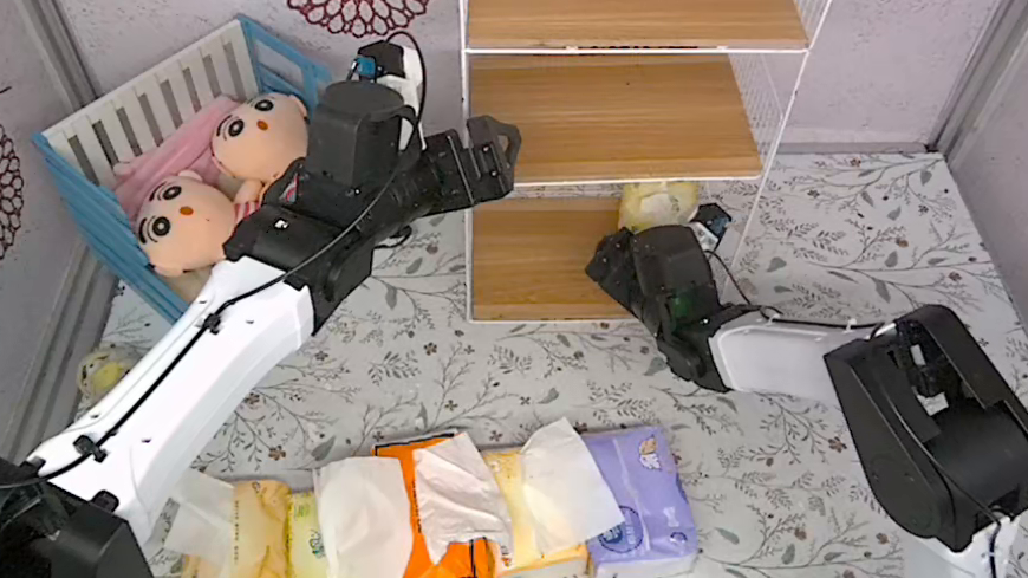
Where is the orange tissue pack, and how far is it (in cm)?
(459, 523), 79.9 cm
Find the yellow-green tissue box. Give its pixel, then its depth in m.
(345, 533), 0.822 m
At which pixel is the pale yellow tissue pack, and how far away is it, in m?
(554, 502), 0.853 m
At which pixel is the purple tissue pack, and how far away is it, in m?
(659, 527), 0.850 m
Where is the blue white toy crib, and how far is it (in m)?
(89, 147), 1.005 m
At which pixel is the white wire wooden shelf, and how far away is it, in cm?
(643, 21), 76.8 cm
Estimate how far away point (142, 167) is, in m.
1.069
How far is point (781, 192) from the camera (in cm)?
120.0
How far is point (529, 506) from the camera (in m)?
0.859
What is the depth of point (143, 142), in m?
1.073
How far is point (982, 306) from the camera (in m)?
1.080
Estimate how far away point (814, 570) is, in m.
0.875
